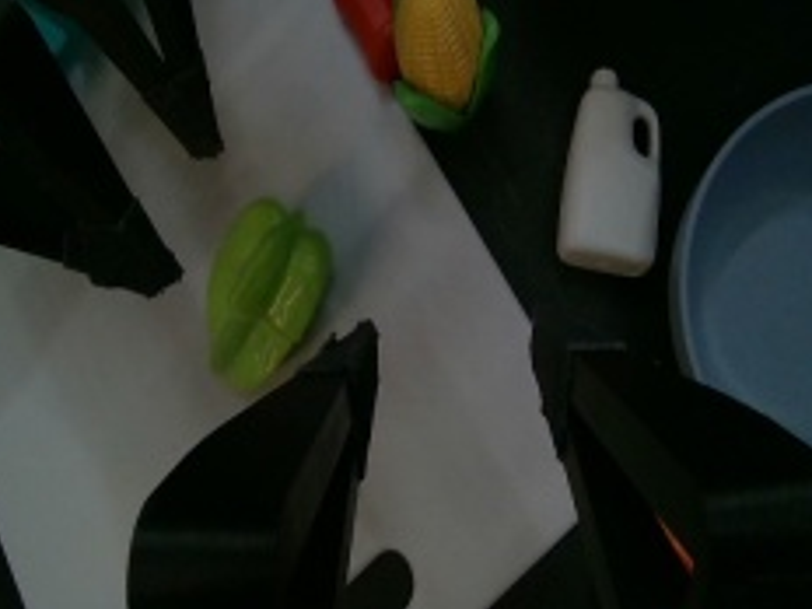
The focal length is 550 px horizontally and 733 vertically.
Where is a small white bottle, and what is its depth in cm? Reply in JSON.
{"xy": [603, 176], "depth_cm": 23.2}
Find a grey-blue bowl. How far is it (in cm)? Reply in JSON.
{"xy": [792, 253], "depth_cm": 23.3}
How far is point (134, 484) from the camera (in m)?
0.270
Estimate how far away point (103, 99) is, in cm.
30.1
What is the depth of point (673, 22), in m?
0.254
